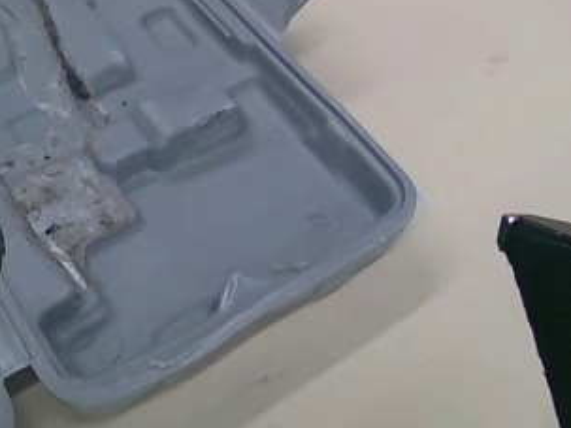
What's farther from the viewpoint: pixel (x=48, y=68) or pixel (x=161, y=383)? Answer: Probably pixel (x=48, y=68).
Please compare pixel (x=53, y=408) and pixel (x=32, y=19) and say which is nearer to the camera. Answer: Pixel (x=53, y=408), I think.
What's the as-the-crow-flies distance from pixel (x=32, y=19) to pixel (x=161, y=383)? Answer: It comes to 5.9 inches.
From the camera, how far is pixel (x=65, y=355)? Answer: The depth is 7.7 inches.
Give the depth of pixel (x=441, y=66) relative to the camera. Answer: About 11.4 inches.
